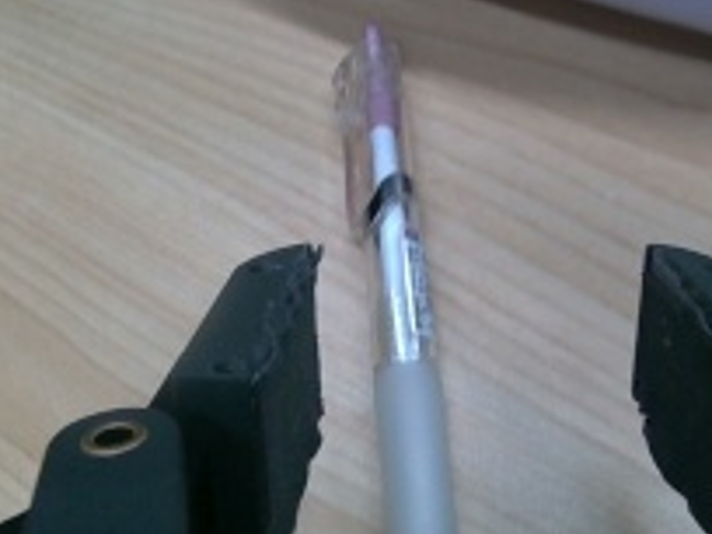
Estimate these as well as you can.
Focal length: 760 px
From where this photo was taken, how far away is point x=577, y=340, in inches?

5.4 in

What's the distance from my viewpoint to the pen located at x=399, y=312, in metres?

0.136 m

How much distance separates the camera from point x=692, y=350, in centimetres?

8.0 cm

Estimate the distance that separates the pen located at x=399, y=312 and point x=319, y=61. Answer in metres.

0.084 m

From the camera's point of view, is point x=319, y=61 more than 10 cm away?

yes

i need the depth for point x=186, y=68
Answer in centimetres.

19.9 cm

